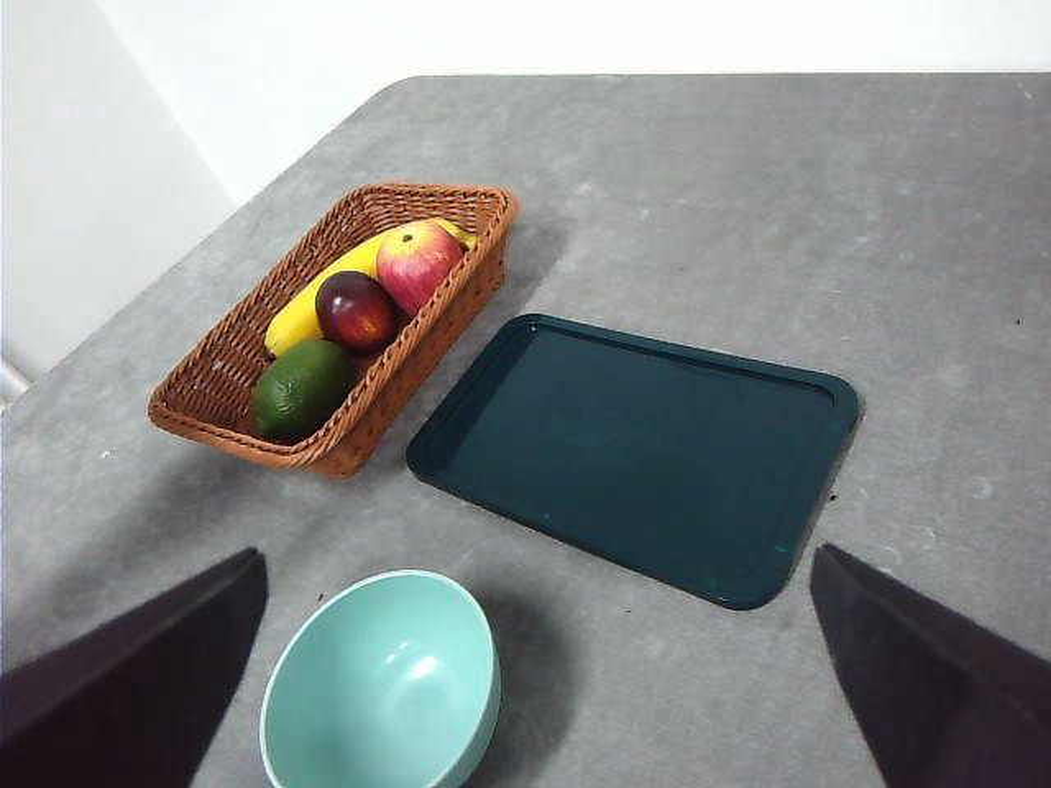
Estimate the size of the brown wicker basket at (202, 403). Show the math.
True size: about 28.9 cm
Opposite edges: (233, 453), (485, 185)
Size in the image = sqrt((485 - 233)^2 + (453 - 185)^2) = 368 px
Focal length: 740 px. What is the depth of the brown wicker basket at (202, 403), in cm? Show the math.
Distance = focal length * true size / size in the image = 740 * 28.9 / 368 = 58.1 cm
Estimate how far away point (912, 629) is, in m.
0.093
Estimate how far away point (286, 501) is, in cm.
53.4
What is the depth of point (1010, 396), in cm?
42.4
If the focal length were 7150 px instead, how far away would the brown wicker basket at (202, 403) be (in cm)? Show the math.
Distance = focal length * true size / size in the image = 7150 * 28.9 / 368 = 561.5 cm
